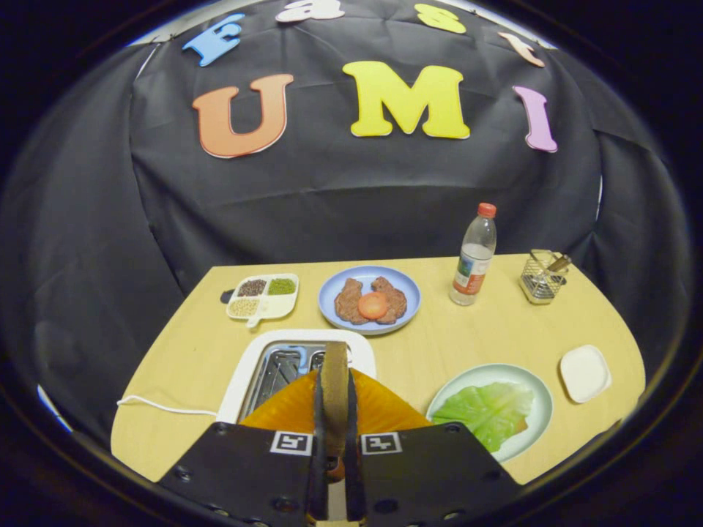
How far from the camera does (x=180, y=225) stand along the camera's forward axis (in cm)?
63.7

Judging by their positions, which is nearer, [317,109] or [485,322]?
[485,322]

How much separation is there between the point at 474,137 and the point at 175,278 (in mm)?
1186

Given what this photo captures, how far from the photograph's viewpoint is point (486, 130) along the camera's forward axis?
21.15 inches

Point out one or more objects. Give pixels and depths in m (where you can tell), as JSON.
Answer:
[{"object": "toaster", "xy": [274, 366], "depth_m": 0.189}, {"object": "pale green plate", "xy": [542, 399]}, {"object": "bread slice", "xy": [335, 388]}]

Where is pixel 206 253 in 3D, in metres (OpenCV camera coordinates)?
(-0.503, -0.042, 0.708)

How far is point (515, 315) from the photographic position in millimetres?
401

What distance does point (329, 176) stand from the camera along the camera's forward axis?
0.64 m

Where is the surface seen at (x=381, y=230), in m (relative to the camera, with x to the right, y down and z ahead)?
(0.092, -0.116, 0.724)

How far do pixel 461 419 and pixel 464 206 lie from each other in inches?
26.83

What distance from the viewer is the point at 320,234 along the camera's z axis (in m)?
0.72

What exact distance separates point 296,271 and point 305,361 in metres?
0.44

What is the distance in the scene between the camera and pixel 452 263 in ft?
1.99

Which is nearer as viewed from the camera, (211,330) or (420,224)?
(211,330)

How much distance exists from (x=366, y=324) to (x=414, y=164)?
1.746 ft

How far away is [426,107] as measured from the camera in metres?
0.52

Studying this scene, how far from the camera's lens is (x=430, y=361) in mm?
339
